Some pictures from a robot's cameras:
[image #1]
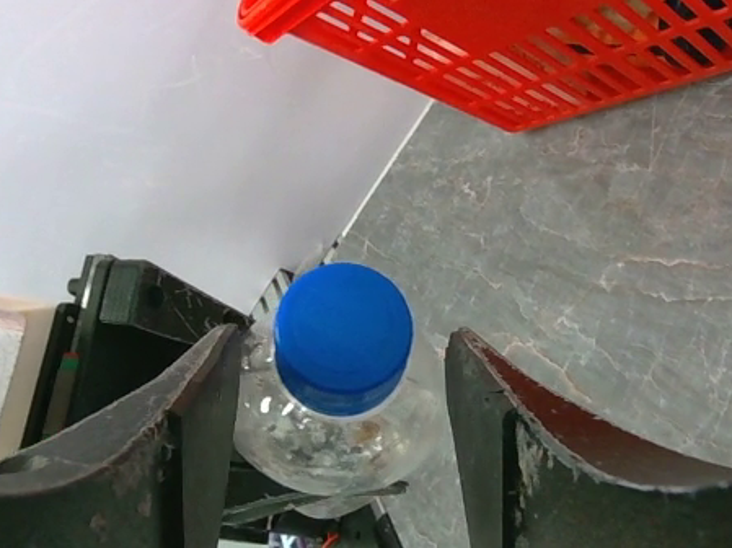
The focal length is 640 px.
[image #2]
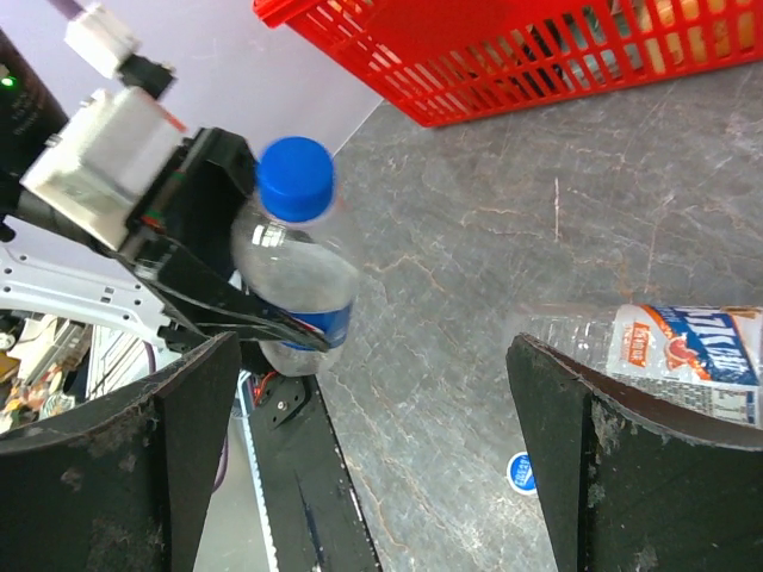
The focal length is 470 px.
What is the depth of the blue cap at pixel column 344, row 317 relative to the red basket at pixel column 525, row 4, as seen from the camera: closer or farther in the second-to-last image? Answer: Closer.
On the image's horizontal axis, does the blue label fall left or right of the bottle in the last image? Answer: Right.
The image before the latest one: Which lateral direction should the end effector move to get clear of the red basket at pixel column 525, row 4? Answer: Left.
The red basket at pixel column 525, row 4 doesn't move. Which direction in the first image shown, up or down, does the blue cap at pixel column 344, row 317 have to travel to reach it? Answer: Up.
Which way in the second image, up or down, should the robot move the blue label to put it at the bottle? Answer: Up.
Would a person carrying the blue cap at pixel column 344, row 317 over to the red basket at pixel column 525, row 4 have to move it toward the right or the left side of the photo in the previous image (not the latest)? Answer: Right.
